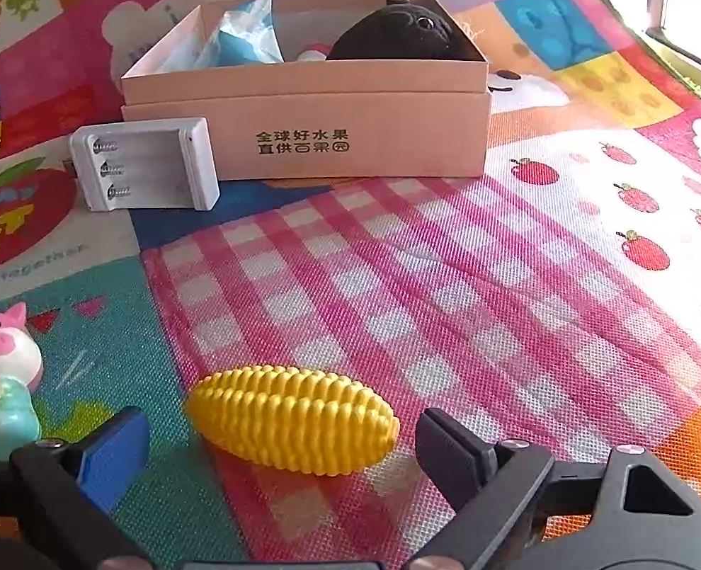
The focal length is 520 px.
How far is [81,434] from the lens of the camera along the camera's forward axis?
0.164m

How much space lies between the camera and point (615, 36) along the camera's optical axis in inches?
18.40

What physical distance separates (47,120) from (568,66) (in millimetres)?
487

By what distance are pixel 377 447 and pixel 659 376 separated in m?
0.129

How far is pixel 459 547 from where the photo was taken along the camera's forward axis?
0.207ft

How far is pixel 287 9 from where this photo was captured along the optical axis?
39.6 cm

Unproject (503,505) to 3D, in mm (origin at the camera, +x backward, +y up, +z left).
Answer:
(-74, -33, -24)

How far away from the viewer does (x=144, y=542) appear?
136mm

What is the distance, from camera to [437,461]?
0.120 meters

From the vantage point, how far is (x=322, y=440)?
12.7 centimetres

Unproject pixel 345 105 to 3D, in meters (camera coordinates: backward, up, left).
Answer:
(-0.262, 0.093, 0.001)

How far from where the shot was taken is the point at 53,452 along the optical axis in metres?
0.086

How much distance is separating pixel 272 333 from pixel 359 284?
0.145 feet

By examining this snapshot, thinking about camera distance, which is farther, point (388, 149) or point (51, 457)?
point (388, 149)

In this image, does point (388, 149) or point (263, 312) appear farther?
point (388, 149)

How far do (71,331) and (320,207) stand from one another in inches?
5.42

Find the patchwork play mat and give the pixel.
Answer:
(486, 273)
